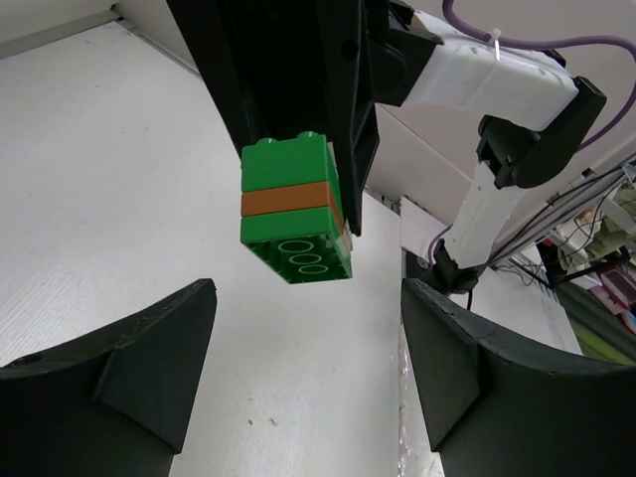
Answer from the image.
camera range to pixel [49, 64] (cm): 56
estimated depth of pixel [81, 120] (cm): 53
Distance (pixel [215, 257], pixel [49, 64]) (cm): 38
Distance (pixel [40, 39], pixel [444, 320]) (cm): 74
